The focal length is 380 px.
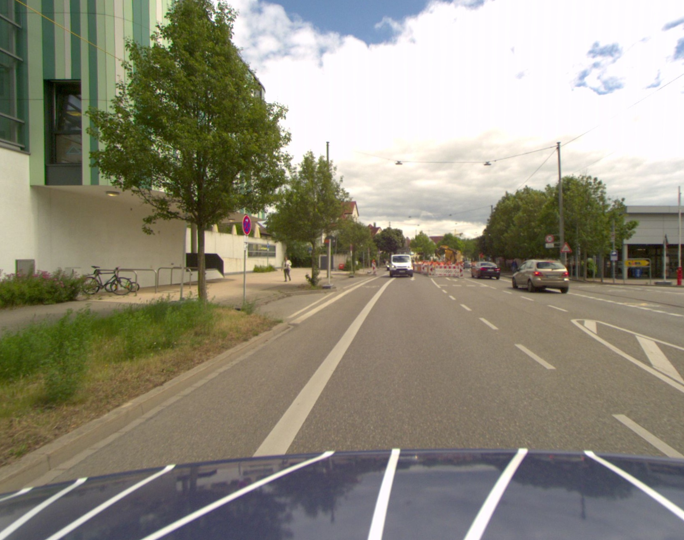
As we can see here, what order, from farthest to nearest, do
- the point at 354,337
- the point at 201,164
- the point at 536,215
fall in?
the point at 536,215 > the point at 354,337 > the point at 201,164

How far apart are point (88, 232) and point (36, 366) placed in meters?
11.7

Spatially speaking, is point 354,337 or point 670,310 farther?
point 670,310

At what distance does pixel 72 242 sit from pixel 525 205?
36.0m

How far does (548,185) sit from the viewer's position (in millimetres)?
35715

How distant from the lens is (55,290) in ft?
39.4

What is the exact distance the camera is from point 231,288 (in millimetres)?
19198

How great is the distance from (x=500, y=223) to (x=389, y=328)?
37.7 meters

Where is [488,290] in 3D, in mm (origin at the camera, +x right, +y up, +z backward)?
(7534, -1021, -18090)

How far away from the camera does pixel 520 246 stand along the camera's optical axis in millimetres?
36150

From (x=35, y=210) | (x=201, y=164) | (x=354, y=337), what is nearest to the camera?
(x=201, y=164)

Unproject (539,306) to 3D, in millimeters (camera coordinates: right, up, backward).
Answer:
(6713, -1226, -11796)

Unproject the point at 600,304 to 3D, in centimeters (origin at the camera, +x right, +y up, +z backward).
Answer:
(944, -126, -1238)

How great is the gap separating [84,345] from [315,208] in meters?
14.3

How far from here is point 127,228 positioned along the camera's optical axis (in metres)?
17.1

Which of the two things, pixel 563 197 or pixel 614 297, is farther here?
pixel 563 197

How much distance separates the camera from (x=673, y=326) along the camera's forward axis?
8.31 m

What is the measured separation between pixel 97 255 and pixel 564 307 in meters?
17.0

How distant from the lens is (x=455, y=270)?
35963 mm

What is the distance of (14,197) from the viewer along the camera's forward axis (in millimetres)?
12657

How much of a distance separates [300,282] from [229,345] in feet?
57.0

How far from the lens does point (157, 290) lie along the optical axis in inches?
709

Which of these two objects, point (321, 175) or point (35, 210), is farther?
point (321, 175)
